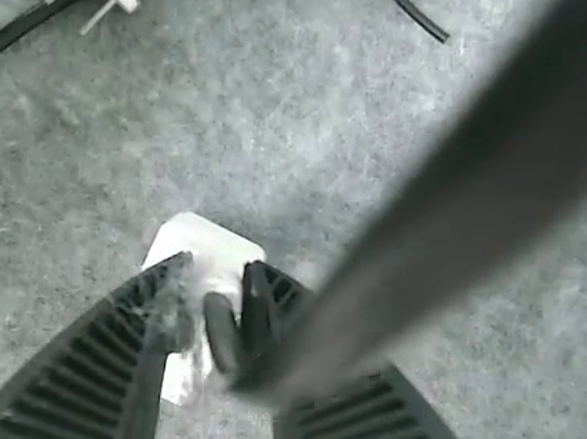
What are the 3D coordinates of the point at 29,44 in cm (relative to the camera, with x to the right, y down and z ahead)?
(-8.4, -5.6, 19.1)

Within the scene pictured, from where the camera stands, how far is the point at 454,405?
208 millimetres

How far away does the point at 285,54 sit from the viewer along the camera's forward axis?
0.199 m

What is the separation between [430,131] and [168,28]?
9.1 centimetres

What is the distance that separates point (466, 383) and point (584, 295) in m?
0.047

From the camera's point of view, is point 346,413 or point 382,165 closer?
point 346,413

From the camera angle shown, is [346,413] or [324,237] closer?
[346,413]

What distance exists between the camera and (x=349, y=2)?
0.654ft

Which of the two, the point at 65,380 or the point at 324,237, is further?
the point at 324,237

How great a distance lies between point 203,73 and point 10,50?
62 millimetres

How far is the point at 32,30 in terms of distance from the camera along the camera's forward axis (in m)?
0.191

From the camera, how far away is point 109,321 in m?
0.107

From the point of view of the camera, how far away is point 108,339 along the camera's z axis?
103 mm

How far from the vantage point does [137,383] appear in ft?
0.318

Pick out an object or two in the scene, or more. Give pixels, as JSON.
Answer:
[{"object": "white plug", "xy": [200, 258]}]

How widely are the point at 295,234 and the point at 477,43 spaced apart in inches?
3.34

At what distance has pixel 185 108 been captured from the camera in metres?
0.198

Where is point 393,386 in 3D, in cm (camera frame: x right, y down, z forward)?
(1.5, 2.5, 9.7)
